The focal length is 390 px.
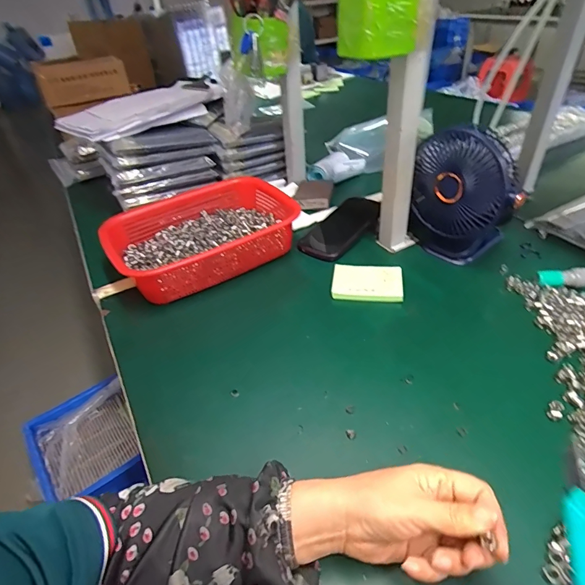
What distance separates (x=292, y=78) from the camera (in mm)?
708

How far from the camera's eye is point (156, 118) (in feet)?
2.439

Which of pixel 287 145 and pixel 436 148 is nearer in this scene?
pixel 436 148

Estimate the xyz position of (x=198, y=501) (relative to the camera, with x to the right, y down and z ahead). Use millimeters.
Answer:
(-69, 153, 286)

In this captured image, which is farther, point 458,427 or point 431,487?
point 458,427

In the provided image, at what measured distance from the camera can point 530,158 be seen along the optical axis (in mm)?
731

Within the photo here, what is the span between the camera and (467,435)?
1.259 ft

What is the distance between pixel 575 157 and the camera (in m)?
0.996

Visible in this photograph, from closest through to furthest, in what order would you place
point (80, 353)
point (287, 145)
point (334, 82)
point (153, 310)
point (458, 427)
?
point (458, 427)
point (153, 310)
point (287, 145)
point (334, 82)
point (80, 353)

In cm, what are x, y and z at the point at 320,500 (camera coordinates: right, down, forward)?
(2.0, 14.7, 27.6)

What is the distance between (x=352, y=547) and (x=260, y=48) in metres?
0.676

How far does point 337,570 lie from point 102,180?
1086 millimetres

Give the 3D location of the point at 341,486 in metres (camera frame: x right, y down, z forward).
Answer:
(0.035, 0.139, 0.281)

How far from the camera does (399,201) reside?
0.594m

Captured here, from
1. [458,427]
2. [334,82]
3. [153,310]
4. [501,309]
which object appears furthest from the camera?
[334,82]

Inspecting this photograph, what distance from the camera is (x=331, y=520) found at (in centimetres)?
27.0

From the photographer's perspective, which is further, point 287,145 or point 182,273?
point 287,145

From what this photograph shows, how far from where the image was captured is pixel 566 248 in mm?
611

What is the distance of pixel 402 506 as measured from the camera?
0.846 feet

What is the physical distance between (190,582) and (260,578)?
0.049 meters

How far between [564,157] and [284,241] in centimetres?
82.7

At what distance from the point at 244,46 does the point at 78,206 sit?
667mm

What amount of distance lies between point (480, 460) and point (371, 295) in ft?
0.810
